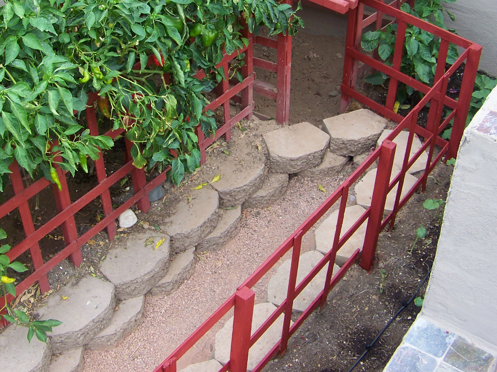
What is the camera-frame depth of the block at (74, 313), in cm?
269.3
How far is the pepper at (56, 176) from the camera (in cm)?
251.2
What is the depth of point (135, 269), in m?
2.904
